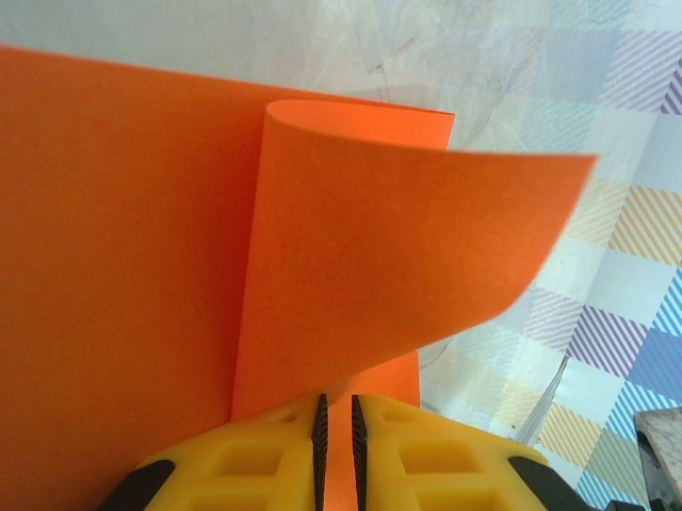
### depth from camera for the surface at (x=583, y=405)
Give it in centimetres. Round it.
63 cm.

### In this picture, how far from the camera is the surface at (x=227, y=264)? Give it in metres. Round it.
The surface at (x=227, y=264) sits about 0.06 m away.

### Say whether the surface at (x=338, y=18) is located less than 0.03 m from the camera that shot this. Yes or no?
no

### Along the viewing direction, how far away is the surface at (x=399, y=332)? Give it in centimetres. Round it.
Close to 7 cm.

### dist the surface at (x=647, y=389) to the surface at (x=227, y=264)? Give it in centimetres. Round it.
Straight line: 70 cm.

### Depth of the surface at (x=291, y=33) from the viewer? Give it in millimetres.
It's about 58 mm away.

